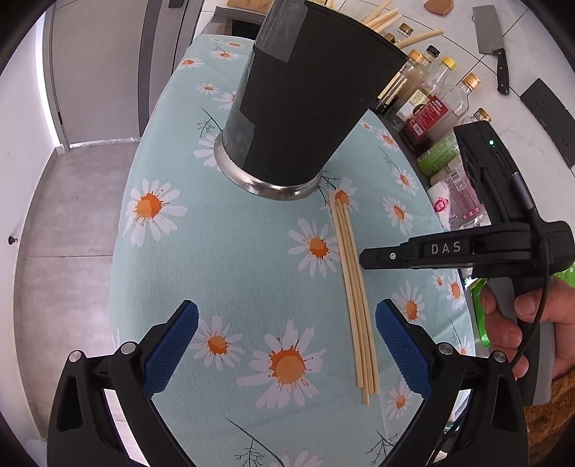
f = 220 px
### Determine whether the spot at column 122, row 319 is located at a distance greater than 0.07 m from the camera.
Yes.

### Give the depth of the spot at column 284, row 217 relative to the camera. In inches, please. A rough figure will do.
Roughly 8 in.

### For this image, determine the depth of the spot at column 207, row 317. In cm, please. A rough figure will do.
Roughly 14 cm.

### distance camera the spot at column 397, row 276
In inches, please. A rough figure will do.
Roughly 9 in.

